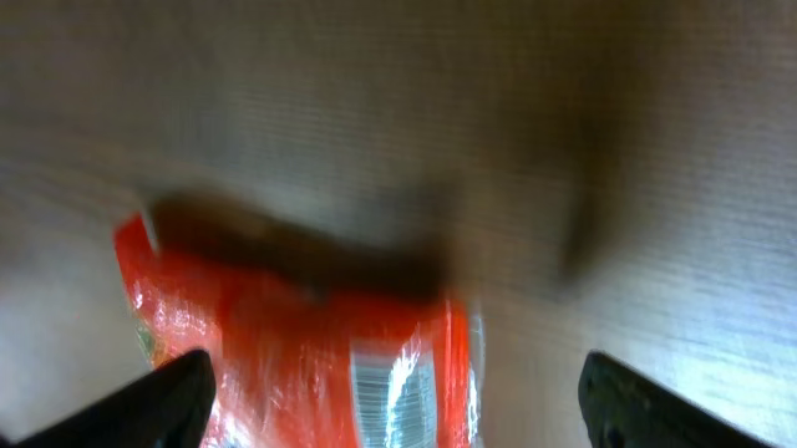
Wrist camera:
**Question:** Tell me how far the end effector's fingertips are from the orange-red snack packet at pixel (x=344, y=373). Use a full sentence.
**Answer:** Distance from the claw tips to the orange-red snack packet at pixel (x=344, y=373) is estimated at 1.5 inches.

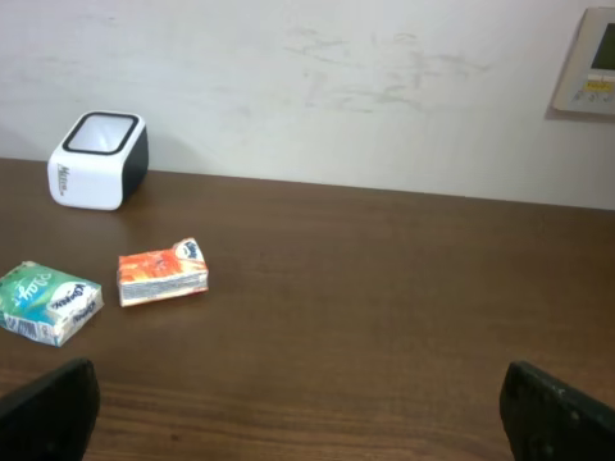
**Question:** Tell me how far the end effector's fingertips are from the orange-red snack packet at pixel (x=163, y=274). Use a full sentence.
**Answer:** Distance from the claw tips to the orange-red snack packet at pixel (x=163, y=274) is estimated at 11.2 inches.

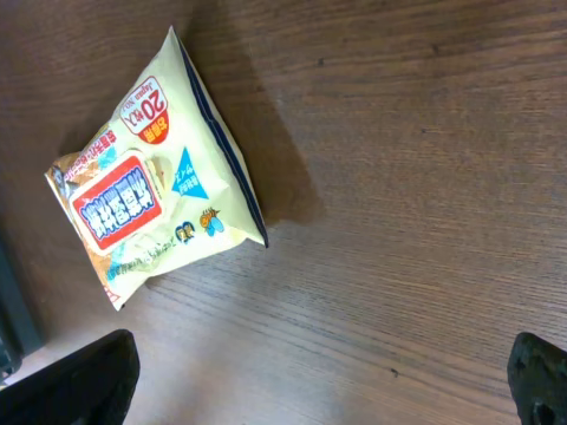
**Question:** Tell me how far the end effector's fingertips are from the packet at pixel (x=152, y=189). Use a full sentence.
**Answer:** Distance from the claw tips to the packet at pixel (x=152, y=189) is estimated at 7.6 inches.

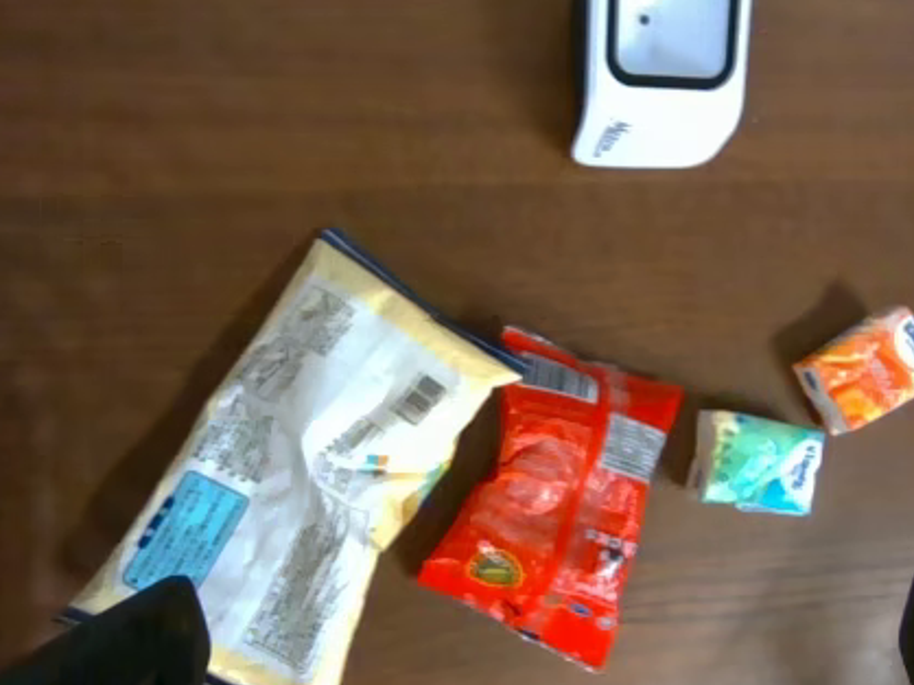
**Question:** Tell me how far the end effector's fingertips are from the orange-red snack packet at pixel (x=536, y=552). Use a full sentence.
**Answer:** Distance from the claw tips to the orange-red snack packet at pixel (x=536, y=552) is estimated at 11.3 inches.

